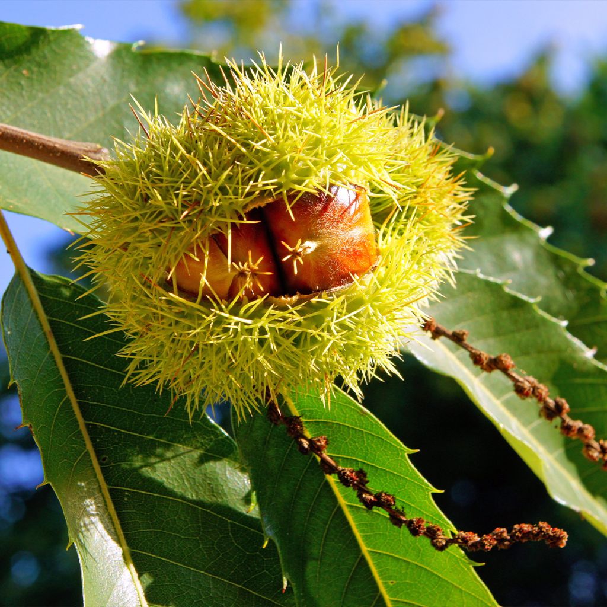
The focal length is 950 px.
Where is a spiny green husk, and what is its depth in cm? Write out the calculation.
Location: (248, 175)
Endpoints: (105, 309), (451, 154)
Size in the image = √((451 - 105)² + (309 - 154)²) = 379 px
Physical size ≈ 7.2 cm
Distance from the camera = focal length × physical size / size in the image = 950 × 7.2 / 379 = 18.0 cm
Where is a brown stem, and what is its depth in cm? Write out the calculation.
Location: (396, 512)
Endpoints: (268, 415), (561, 546)
Size in the image = √((561 - 268)² + (546 - 415)²) = 321 px
Physical size ≈ 6.4 cm
Distance from the camera = focal length × physical size / size in the image = 950 × 6.4 / 321 = 18.9 cm
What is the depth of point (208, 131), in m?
0.179
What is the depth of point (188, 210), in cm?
17.2
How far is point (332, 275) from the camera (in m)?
0.182
